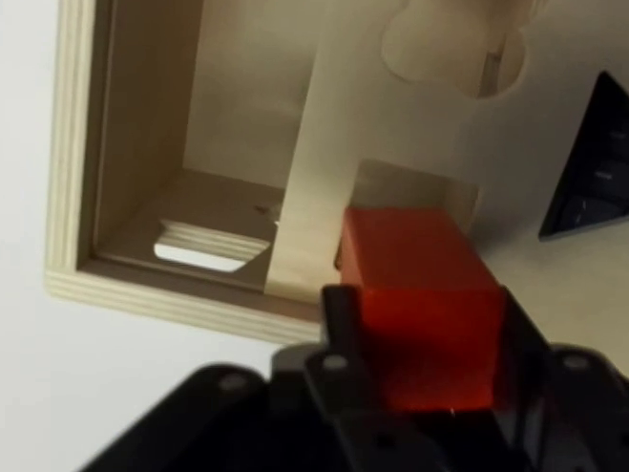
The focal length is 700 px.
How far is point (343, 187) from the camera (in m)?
0.20
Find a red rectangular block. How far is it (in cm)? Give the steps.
Location: (428, 329)
Endpoints: (359, 309), (505, 309)
Span in the image = 505 - 359 = 146 px
Actual span ≈ 3.1 cm
Depth = focal length * actual span / span in the image = 700 * 3.1 / 146 = 14.9 cm
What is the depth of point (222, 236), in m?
0.26
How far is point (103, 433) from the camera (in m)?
0.39
